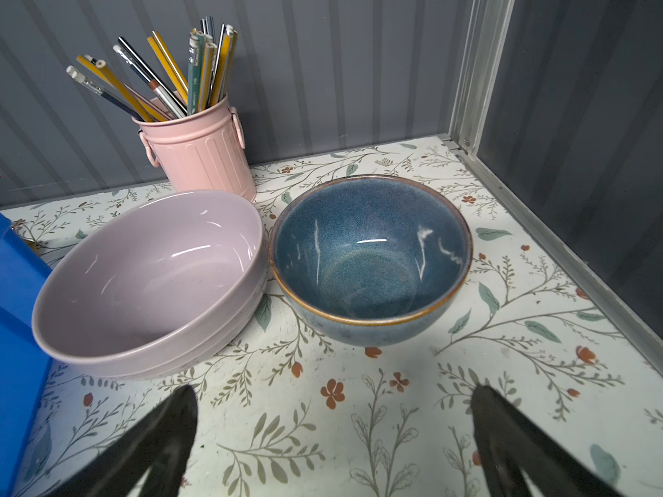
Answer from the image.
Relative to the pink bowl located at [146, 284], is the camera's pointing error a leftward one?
no
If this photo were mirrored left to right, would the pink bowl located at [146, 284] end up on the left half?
no
